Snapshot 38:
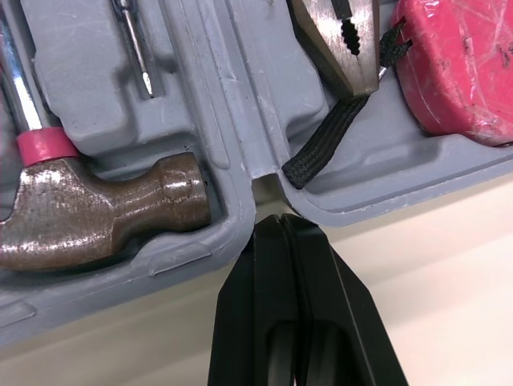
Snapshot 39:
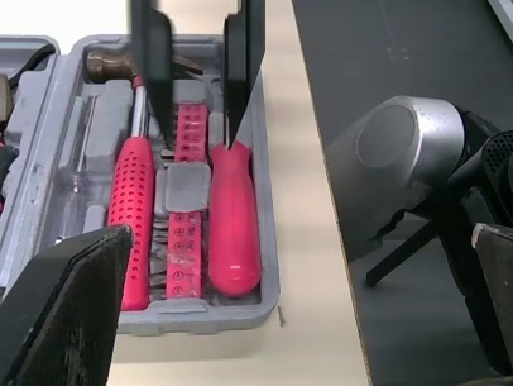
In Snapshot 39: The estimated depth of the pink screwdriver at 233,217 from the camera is 9.4in.
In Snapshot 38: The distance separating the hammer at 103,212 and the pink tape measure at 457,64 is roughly 4.2in.
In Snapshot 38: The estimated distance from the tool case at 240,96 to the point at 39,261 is 2.5in.
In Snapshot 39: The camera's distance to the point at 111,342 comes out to 3.4in.
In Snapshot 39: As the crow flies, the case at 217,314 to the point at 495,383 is 6.9in.
